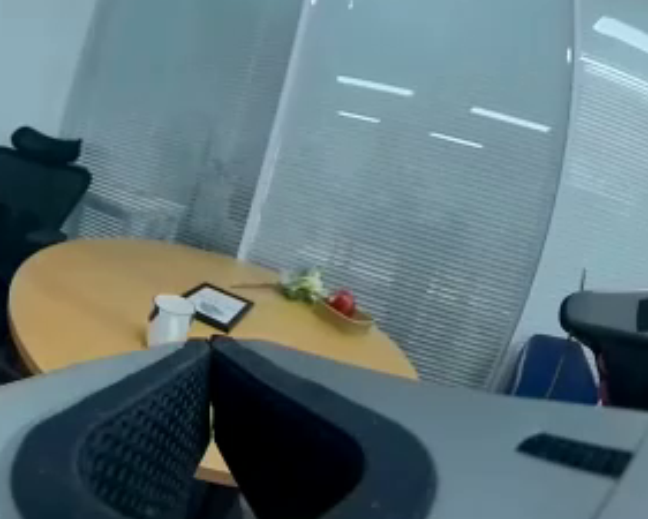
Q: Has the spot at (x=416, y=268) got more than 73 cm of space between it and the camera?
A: yes
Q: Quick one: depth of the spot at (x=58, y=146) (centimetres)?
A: 112.5 cm
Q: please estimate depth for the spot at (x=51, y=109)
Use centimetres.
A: 116.1 cm
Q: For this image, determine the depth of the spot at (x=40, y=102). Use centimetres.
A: 112.2 cm
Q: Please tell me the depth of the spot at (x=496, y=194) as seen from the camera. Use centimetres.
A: 128.4 cm
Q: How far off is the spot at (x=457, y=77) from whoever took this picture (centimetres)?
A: 120.5 cm
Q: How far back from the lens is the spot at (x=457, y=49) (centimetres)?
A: 118.5 cm
